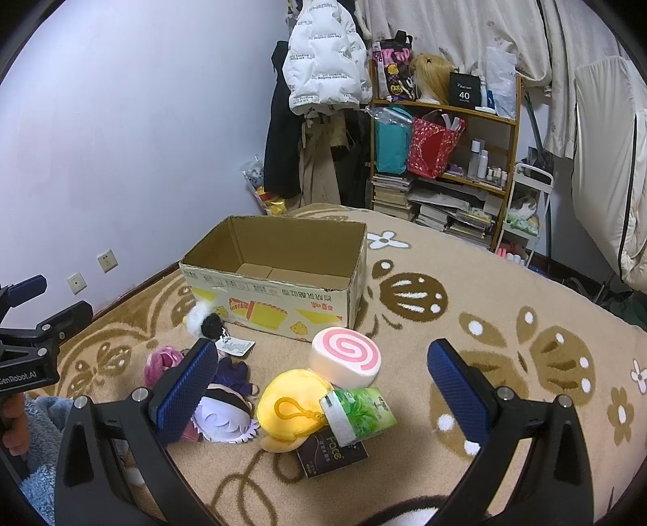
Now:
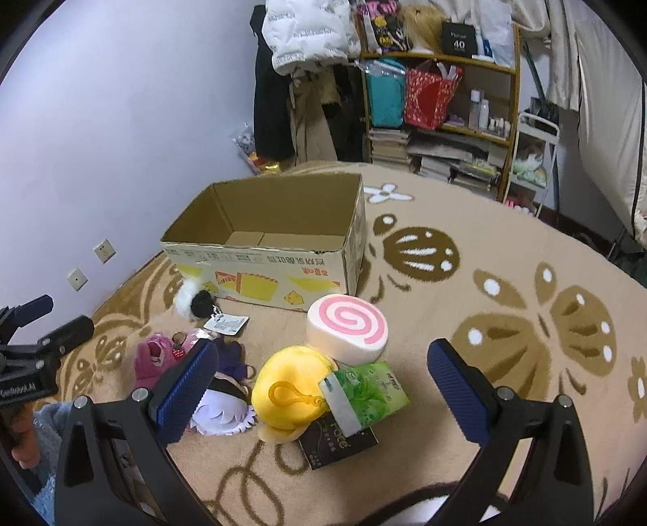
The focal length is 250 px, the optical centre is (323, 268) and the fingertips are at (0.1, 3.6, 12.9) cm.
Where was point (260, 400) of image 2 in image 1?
[265, 413]
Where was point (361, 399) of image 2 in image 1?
[356, 415]
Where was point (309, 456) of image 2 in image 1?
[306, 465]
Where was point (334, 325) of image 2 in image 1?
[335, 353]
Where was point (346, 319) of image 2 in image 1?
[345, 348]
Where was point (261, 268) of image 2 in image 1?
[274, 300]
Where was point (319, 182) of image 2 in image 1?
[328, 227]
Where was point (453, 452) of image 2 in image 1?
[437, 470]
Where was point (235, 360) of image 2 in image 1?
[241, 378]
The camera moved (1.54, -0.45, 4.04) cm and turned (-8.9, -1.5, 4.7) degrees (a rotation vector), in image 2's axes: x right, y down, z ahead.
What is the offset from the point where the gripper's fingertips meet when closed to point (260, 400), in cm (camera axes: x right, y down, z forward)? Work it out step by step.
In image 1: (265, 413)
Lens distortion: too large to triangulate
Depth ~ 19.9 cm
Right of the camera ~ -5.7 cm
Down from the camera ~ 12.0 cm
From the fingertips = (right, down, depth) - fingertips = (-5.7, 12.0, 19.9) - (0.1, 3.6, 12.9) = (-5.8, 8.4, 7.0) cm
Between the fingers? no
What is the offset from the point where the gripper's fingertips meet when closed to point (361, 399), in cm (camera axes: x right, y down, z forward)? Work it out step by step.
In image 1: (356, 415)
Lens distortion: too large to triangulate
Depth ~ 17.4 cm
Right of the camera ~ 3.0 cm
Down from the camera ~ 10.3 cm
From the fingertips = (right, down, depth) - fingertips = (3.0, 10.3, 17.4) - (0.1, 3.6, 12.9) = (2.9, 6.7, 4.5) cm
Between the fingers? no
